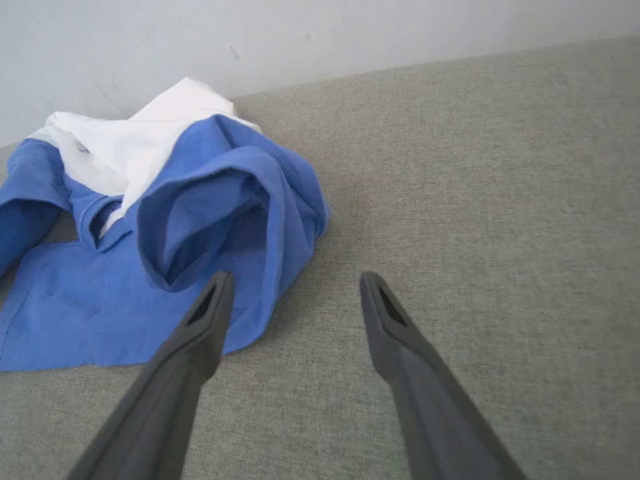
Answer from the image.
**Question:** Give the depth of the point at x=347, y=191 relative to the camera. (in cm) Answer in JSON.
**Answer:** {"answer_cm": 22.2}

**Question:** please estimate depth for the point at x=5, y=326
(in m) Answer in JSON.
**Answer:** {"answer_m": 0.223}

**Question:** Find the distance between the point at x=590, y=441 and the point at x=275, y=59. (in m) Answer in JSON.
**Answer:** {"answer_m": 0.493}

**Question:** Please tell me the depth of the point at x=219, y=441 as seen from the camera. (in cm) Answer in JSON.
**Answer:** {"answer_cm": 15.3}

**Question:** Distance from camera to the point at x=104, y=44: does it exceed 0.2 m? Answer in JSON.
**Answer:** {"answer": true}

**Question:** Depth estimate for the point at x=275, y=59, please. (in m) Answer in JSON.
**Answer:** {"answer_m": 0.453}

